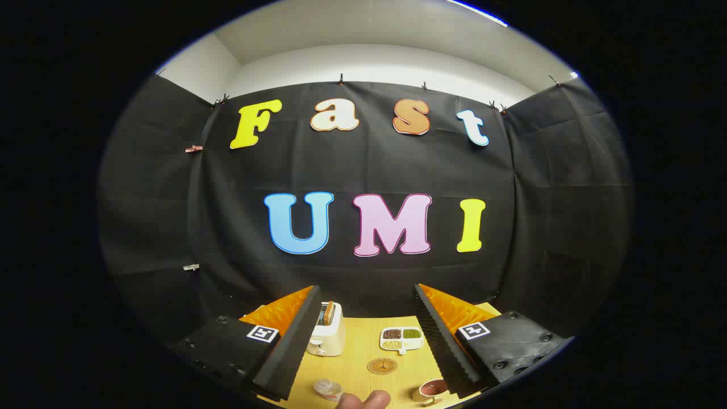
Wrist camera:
Where along the depth axis is pixel column 336, row 316, counting from the camera in cm? No need to be exact. Use a full sentence.
The distance between the lens and pixel column 336, row 316 is 50 centimeters.

Where along the depth axis is the white divided dish @ column 401, row 338, counting from the camera in cm? No need to be exact. Use a full sentence.
The distance between the lens and the white divided dish @ column 401, row 338 is 52 centimeters.

Where along the depth axis is the cream toaster @ column 328, row 331, counting from the camera in cm? No need to be exact. Use a full sentence.
The distance between the lens and the cream toaster @ column 328, row 331 is 41 centimeters.

Where along the depth axis is pixel column 233, row 220, counting from the camera in cm? No need to be exact. Use a full sentence.
The distance between the lens and pixel column 233, row 220 is 69 centimeters.

